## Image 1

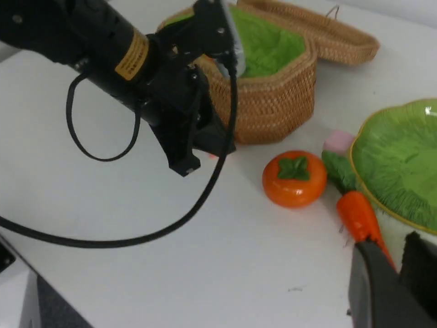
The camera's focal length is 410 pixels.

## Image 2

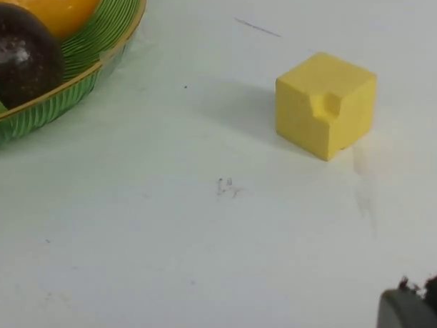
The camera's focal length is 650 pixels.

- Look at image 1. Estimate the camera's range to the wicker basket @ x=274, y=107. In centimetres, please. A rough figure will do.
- 59 centimeters
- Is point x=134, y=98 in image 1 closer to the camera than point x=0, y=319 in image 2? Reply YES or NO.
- NO
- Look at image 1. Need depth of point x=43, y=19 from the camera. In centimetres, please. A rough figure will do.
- 28 centimeters
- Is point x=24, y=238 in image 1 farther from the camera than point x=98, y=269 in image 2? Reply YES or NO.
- YES
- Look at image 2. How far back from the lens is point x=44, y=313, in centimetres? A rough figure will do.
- 27 centimeters
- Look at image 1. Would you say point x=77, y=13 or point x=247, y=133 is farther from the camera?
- point x=247, y=133
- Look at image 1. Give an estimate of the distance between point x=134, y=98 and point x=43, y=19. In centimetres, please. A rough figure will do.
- 9 centimeters
